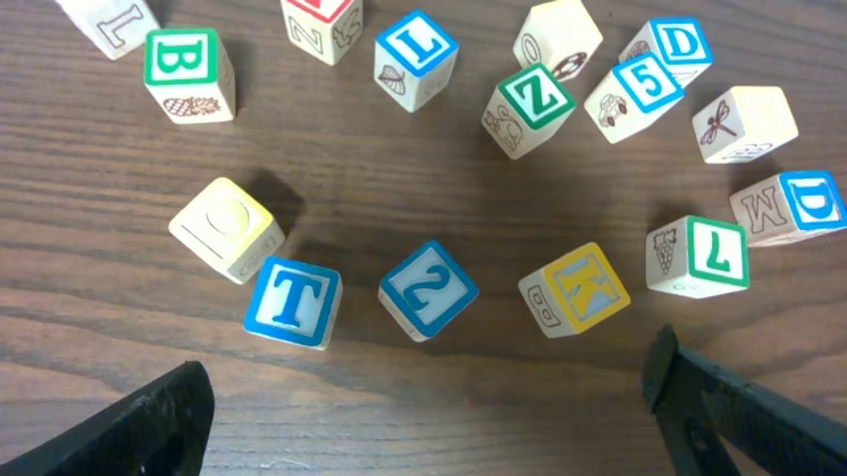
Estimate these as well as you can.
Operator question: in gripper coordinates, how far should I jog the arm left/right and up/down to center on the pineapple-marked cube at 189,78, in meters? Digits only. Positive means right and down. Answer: (-0.099, -0.057)
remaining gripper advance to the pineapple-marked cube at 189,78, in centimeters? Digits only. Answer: 12.2
